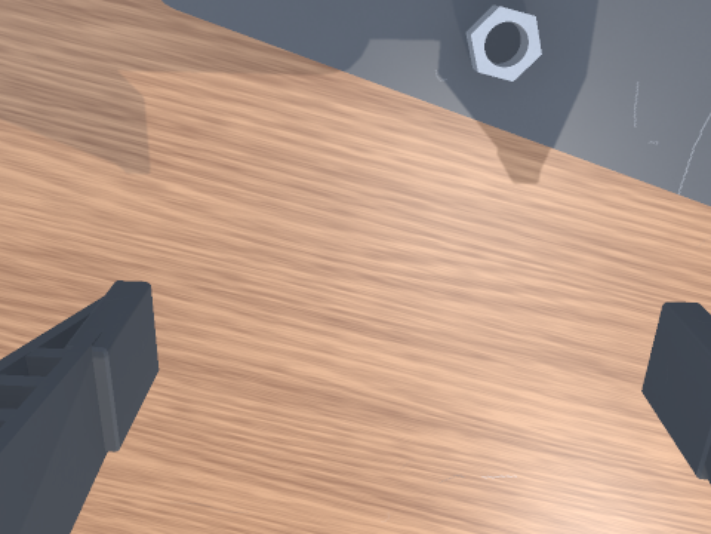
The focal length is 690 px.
Operator: Tell me the distance from the camera to the nut near x=525, y=49.
Robot: Somewhere near 17.4 cm.
Operator: When you look at this photo, can you tell me which of the two, the spot at pixel x=493, y=531 or the spot at pixel x=163, y=110, is positioned farther away from the camera that took it?
Robot: Farther: the spot at pixel x=493, y=531
Operator: Could you tell me how far apart the spot at pixel x=179, y=100 and the nut near x=525, y=49 really are?
Robot: Looks like 9.2 cm.
Operator: Please report the distance between the lens and the spot at pixel x=169, y=512.
Robot: 24.1 cm, roughly.
Operator: Please identify which of the spot at pixel x=179, y=33 and the spot at pixel x=526, y=321 is nearest the camera.
Robot: The spot at pixel x=179, y=33 is closer.
Operator: depth from camera for the spot at pixel x=236, y=135
Robot: About 19.0 cm.
Operator: What is the distance between the camera and the spot at pixel x=179, y=100?
Robot: I'd say 18.6 cm.
